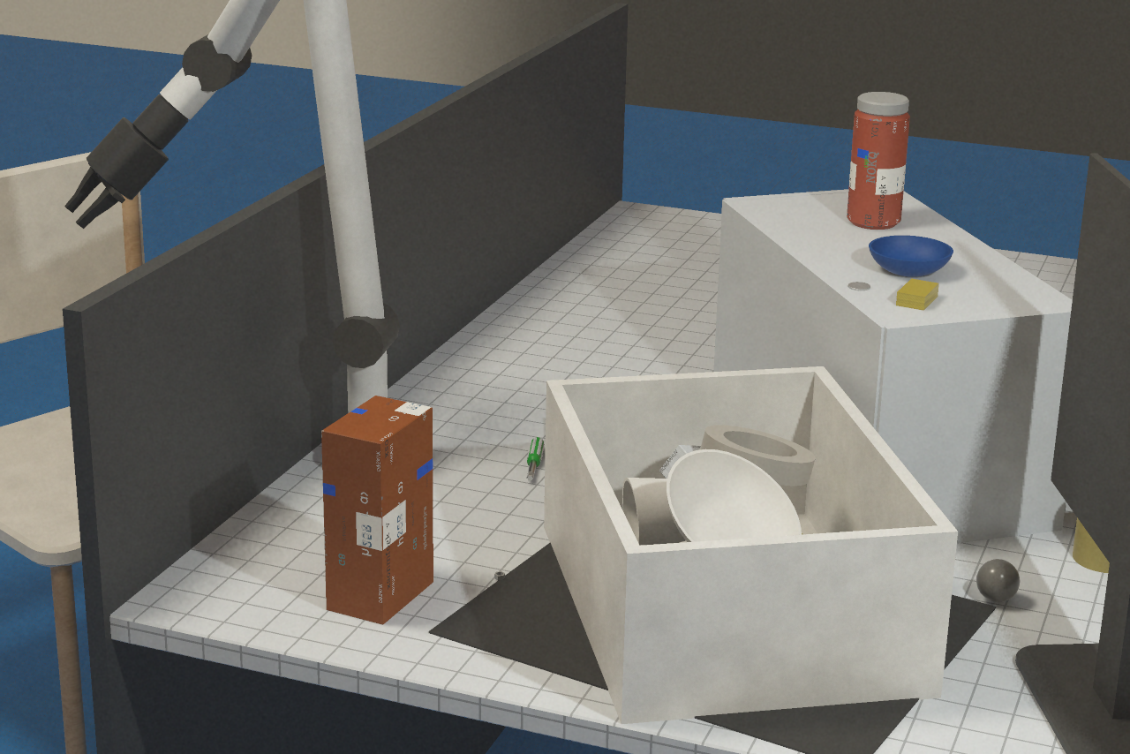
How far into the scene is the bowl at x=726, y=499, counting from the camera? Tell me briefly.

About 1.89 m from the camera.

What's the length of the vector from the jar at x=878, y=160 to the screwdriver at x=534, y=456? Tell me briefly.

Roughly 0.52 m in a straight line.

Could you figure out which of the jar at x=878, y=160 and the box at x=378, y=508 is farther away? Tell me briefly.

the jar

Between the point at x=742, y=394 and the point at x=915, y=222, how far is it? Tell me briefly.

Just about 0.37 m.

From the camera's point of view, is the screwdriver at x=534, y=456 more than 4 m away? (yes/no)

No.

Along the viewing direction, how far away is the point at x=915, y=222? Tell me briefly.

It's roughly 2.37 m from the lens.

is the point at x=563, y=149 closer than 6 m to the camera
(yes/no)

Yes.

